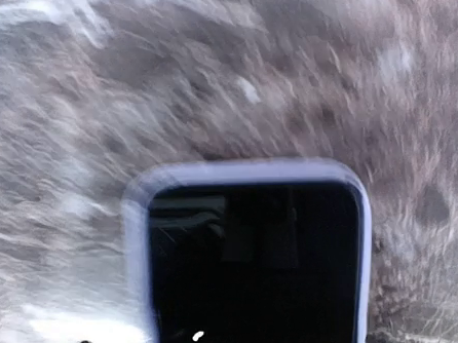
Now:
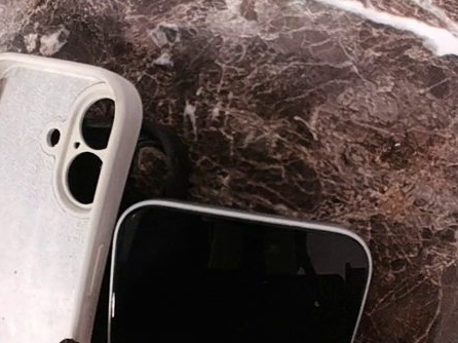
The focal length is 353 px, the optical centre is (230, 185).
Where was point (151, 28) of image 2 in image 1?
out of view
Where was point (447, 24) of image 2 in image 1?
out of view
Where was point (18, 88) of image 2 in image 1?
out of view
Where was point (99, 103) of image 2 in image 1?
out of view
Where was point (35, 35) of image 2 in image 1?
out of view
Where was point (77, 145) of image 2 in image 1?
out of view
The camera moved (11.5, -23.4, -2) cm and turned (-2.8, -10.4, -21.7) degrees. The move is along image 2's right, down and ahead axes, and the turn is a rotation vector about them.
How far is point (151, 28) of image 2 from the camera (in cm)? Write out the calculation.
In image 1: out of view, so can't triangulate
Depth by eye ≈ 11.4 cm
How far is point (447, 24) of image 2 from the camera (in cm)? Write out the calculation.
In image 1: out of view, so can't triangulate
Depth by eye ≈ 8.8 cm
